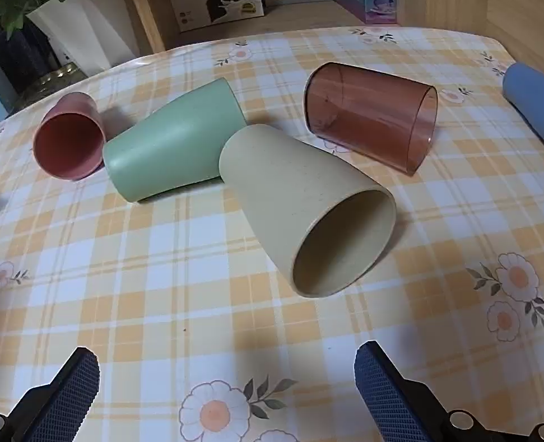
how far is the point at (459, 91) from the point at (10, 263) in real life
49.7cm.
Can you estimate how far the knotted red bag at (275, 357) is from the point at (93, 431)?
No knotted red bag in view, so I can't say.
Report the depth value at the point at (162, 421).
15.7cm.
